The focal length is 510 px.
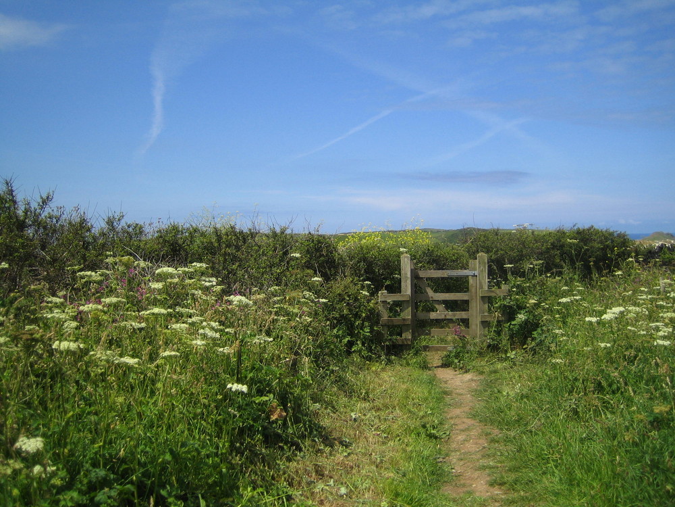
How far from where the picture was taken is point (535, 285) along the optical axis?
9758mm

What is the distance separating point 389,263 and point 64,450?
28.1ft

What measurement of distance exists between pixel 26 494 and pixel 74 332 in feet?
5.92

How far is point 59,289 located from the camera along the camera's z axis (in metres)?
7.53

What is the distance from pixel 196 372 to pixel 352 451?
188cm

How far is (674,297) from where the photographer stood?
646cm

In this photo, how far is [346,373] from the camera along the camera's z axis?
297 inches

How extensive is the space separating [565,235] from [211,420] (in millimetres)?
11971

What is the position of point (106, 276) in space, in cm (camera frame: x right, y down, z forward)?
(-323, 32, 713)

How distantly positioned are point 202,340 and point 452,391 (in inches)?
182

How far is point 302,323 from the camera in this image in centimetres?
707

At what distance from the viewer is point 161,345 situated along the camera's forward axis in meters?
4.52

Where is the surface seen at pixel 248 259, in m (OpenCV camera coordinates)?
(-1.73, 0.12, 9.86)

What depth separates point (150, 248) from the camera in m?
9.85

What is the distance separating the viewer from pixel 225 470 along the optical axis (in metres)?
3.83

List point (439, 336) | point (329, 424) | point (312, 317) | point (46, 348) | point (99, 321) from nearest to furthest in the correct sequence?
1. point (46, 348)
2. point (99, 321)
3. point (329, 424)
4. point (312, 317)
5. point (439, 336)

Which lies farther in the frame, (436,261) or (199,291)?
(436,261)

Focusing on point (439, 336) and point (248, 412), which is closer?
point (248, 412)

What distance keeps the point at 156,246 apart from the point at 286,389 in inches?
225

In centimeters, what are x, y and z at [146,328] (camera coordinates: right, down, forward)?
(-188, 73, 502)

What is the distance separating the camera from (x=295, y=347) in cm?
617

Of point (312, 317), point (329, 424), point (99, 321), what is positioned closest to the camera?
point (99, 321)

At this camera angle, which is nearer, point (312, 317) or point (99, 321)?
point (99, 321)
